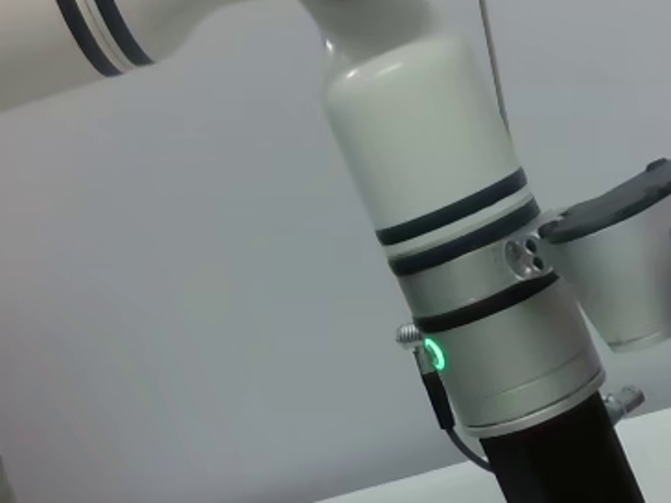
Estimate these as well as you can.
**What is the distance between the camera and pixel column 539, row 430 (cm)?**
39.5 centimeters

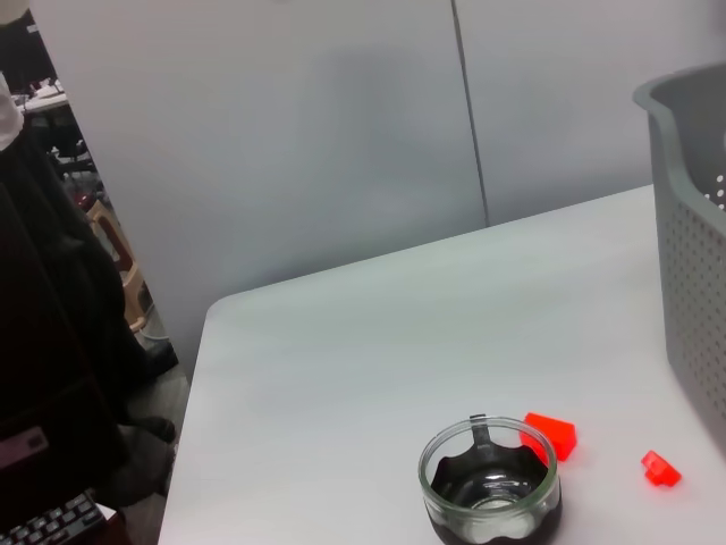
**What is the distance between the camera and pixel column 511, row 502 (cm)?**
40.5 centimeters

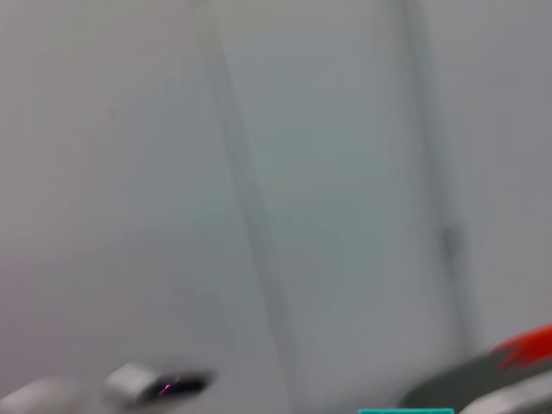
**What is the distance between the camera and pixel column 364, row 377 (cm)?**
77.5 centimeters

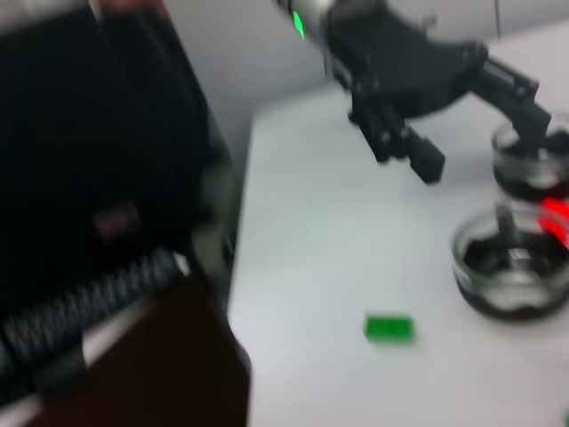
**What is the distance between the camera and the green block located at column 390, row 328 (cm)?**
37.7 centimeters

